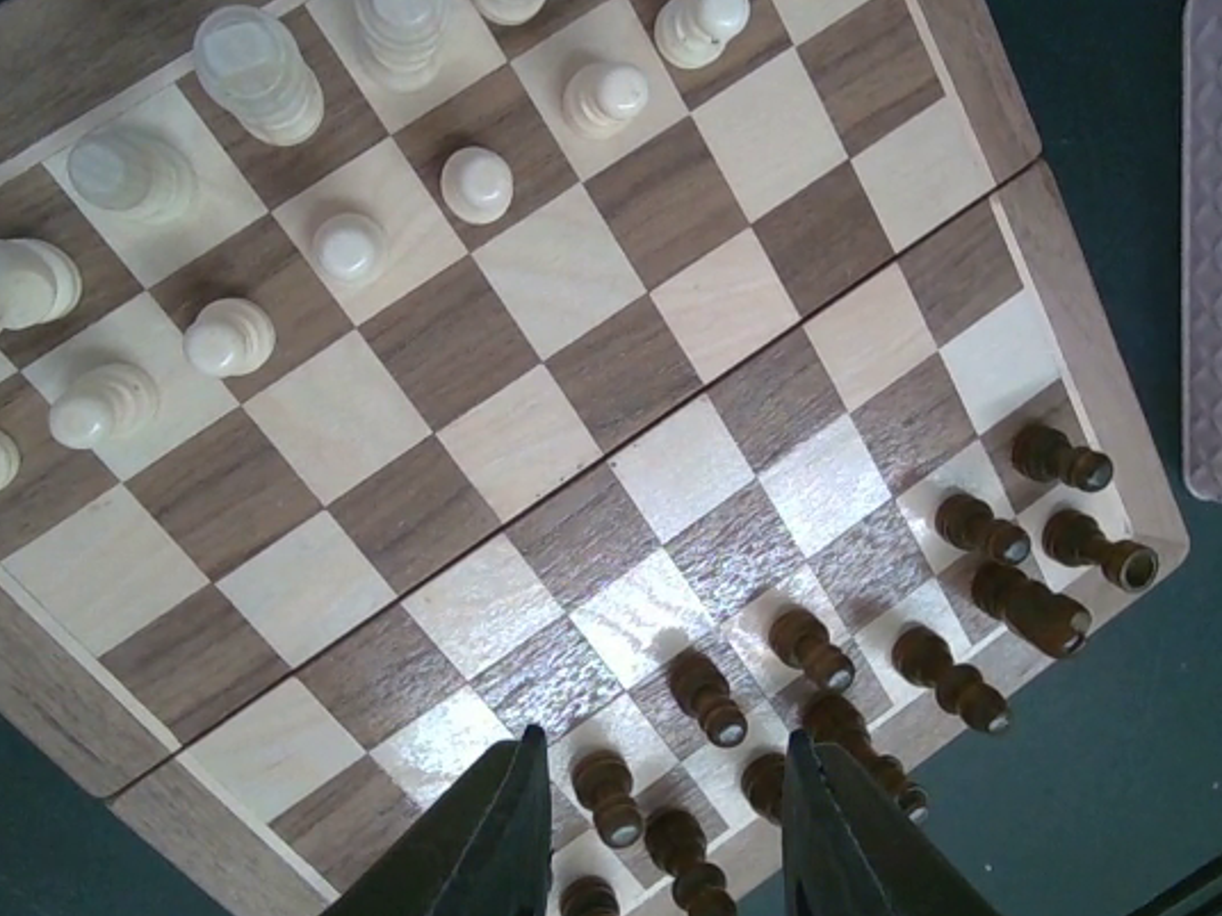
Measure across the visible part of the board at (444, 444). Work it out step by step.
Actual size: about 29.7 cm
Opposite edges: (21, 444), (1150, 444)
Apparent size = 1150 - 21 = 1129 px
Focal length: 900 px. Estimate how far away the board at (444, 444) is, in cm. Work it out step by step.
Distance from the camera = focal length * actual size / apparent size = 900 * 29.7 / 1129 = 23.7 cm
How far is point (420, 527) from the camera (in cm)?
21.6
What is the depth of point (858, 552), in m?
0.253
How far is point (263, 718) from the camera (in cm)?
21.6
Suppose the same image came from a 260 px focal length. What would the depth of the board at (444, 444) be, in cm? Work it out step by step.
Distance from the camera = focal length * actual size / apparent size = 260 * 29.7 / 1129 = 6.8 cm
